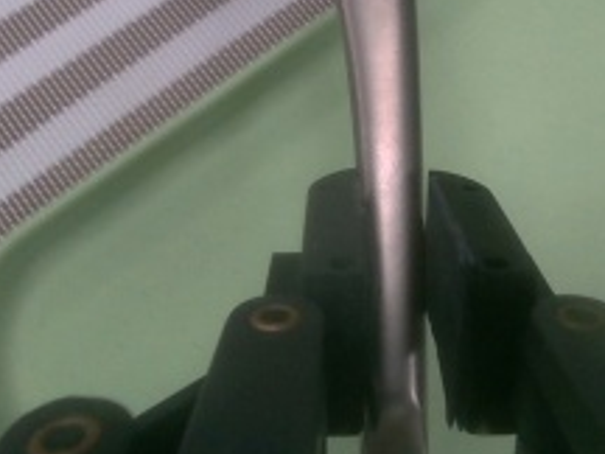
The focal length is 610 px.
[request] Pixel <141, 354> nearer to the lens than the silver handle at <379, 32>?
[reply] Nope.
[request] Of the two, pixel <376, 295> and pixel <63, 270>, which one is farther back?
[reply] pixel <63, 270>
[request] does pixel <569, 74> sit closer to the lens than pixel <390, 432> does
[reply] Nope.
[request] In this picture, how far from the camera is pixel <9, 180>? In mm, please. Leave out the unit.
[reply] 160
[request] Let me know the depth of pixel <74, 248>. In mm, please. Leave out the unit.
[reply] 152
